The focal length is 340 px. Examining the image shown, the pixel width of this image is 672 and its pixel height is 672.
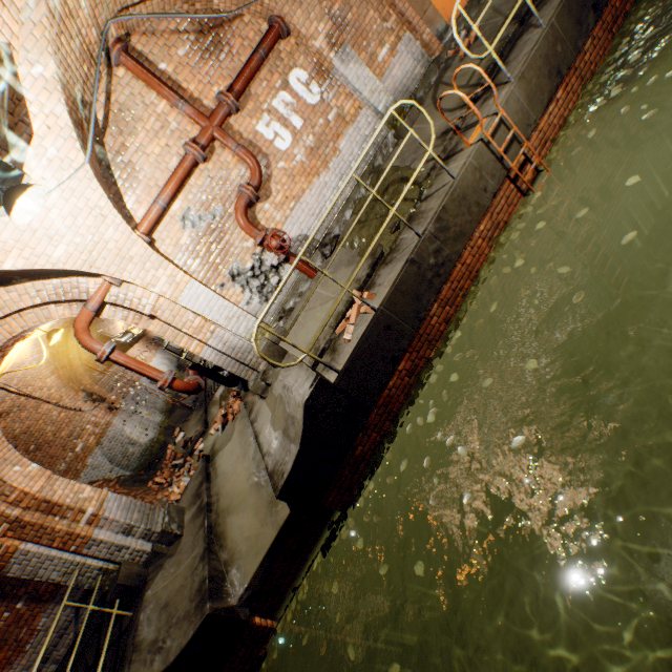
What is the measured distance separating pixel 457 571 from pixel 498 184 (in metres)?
6.76

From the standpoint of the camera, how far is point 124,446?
10.5m

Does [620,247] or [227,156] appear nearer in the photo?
[227,156]

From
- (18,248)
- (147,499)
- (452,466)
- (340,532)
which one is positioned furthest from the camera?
(147,499)

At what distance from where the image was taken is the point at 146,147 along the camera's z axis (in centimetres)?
531

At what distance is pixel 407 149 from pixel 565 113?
254 cm

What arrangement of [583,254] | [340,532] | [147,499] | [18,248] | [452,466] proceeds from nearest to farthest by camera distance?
[18,248]
[340,532]
[452,466]
[583,254]
[147,499]

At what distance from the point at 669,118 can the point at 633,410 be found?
5579 millimetres

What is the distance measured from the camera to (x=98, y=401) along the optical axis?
10719mm

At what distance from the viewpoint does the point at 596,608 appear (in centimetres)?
507

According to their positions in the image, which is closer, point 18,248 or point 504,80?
point 18,248

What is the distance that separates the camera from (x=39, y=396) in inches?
354

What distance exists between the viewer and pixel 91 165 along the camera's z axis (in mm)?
4609

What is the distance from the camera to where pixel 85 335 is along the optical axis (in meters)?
5.22

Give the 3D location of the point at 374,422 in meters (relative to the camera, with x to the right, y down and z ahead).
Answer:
(0.56, 1.27, 4.95)

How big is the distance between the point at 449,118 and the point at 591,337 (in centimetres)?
488

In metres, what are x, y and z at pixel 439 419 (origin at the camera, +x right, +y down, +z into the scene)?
(1.66, 1.34, 5.39)

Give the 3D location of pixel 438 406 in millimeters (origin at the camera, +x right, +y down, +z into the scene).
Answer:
(1628, 1127, 5344)

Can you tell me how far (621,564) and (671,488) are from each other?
1382mm

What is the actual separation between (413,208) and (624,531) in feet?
19.9

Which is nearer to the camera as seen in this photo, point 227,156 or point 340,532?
point 340,532

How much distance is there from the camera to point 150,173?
538 centimetres

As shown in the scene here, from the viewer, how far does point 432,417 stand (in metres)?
4.51
